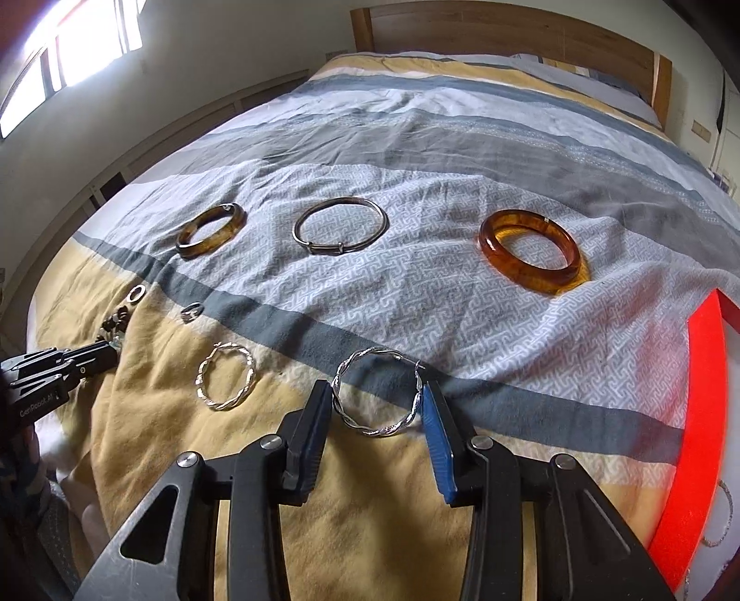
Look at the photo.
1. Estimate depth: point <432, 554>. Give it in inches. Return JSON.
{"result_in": 3.1}
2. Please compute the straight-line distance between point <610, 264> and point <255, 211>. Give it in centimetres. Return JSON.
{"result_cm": 29.9}
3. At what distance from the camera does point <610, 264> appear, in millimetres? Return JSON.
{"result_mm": 155}
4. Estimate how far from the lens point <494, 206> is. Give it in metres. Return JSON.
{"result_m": 0.197}
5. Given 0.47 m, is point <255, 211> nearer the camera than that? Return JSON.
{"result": true}
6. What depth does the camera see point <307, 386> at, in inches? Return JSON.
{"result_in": 5.0}
